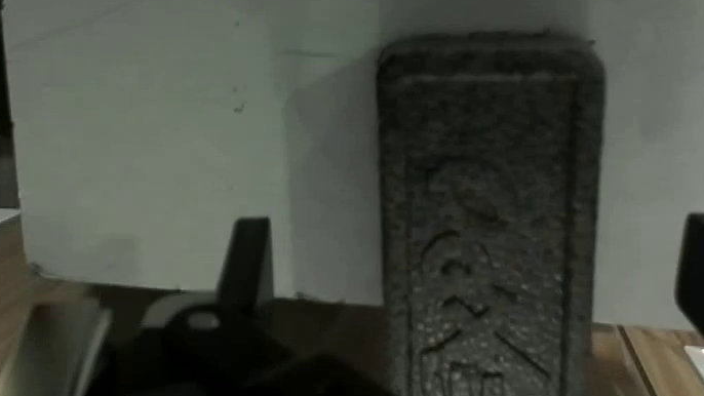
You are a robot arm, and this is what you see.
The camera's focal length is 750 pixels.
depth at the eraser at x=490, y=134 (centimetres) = 16.6
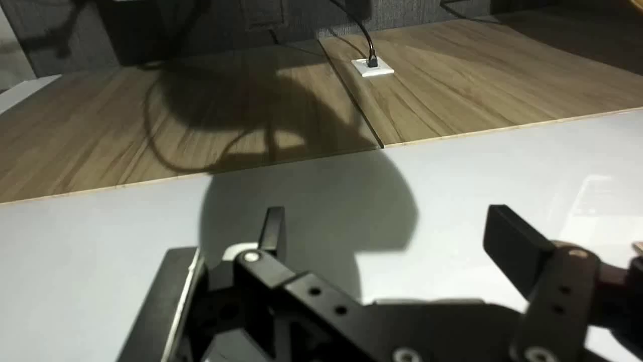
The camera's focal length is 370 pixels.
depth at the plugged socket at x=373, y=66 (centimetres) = 95.4
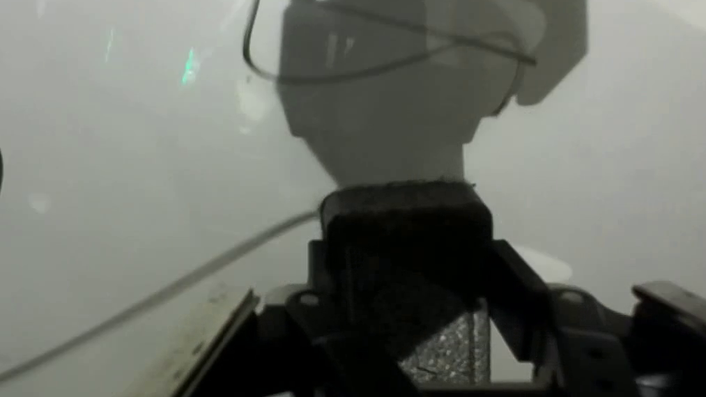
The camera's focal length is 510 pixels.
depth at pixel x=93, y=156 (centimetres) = 21.6
